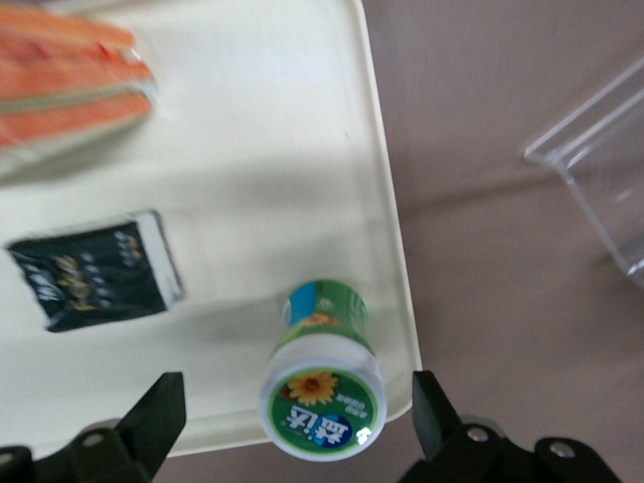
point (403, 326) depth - 240 millimeters.
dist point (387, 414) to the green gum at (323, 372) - 122 millimeters.
